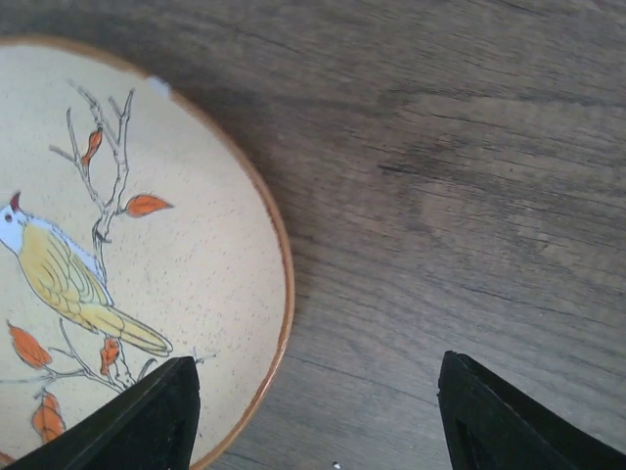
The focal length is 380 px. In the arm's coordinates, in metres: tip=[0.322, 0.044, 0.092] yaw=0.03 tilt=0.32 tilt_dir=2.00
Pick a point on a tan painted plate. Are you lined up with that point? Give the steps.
Tan painted plate: at (127, 255)
Going straight down, the gripper lands at: (342, 287)
Gap right in the image ~ -0.099 m
Gap up in the image ~ 0.016 m
Image right, in the arm's axes = (cos(yaw), sin(yaw)) = (cos(0.03), sin(0.03)) = (1.000, 0.030)
Image up, in the arm's axes = (-sin(yaw), cos(yaw)) = (-0.030, 1.000)
Move = gap right * image right + gap up * image up = -0.099 * (1.000, 0.030) + 0.016 * (-0.030, 1.000) = (-0.099, 0.013) m
Target = tip + move = (0.322, 0.044) + (-0.099, 0.013) = (0.223, 0.057) m
Distance to move = sqrt((-0.099)**2 + 0.013**2) = 0.100 m
Lined up (within 0.02 m)? 0.100 >= 0.02, so no
